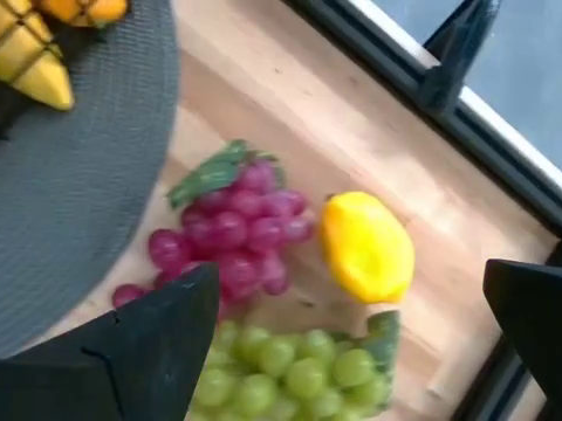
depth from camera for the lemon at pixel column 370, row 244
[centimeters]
20.4 cm.
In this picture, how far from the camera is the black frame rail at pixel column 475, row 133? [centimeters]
24.5 cm.
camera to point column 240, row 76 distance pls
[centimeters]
24.7 cm.
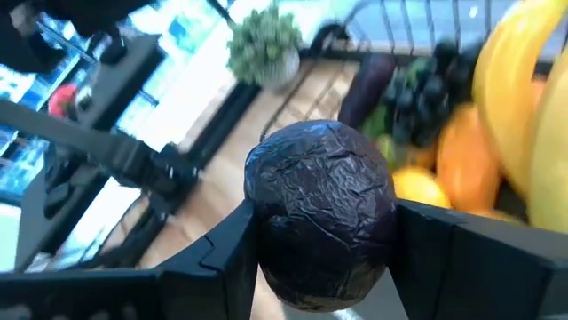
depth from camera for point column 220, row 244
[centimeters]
6.8 cm.
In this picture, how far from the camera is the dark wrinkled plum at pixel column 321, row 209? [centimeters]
8.2 cm.
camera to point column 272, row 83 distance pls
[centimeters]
53.8 cm.
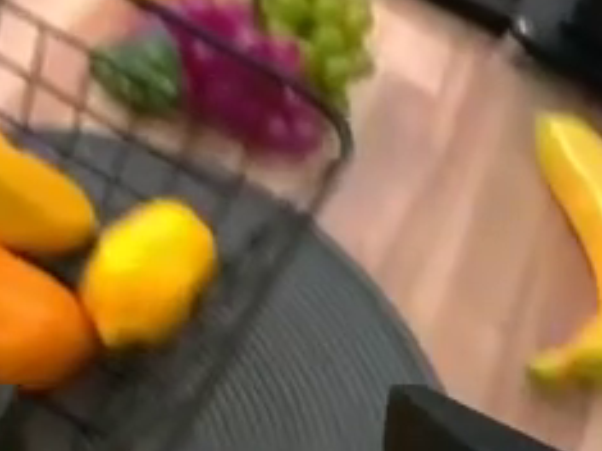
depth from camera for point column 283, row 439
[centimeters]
36.3 cm.
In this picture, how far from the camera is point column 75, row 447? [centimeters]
32.7 cm.
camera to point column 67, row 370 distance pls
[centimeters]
32.4 cm.
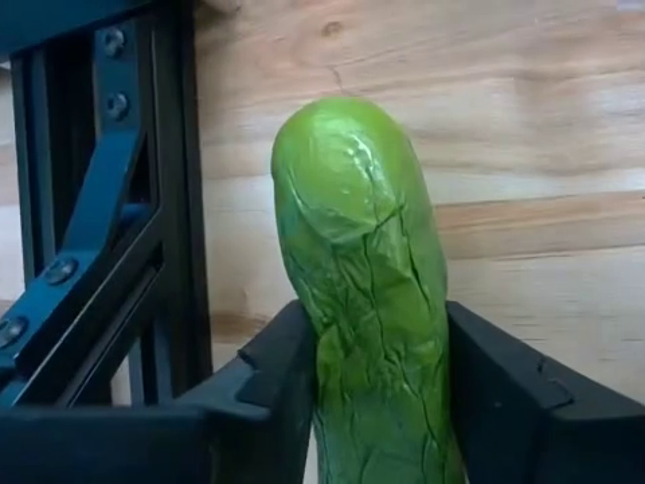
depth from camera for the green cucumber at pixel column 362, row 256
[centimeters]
8.3 cm.
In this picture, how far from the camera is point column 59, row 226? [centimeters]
17.0 cm.
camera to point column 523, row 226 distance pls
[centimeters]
11.5 cm.
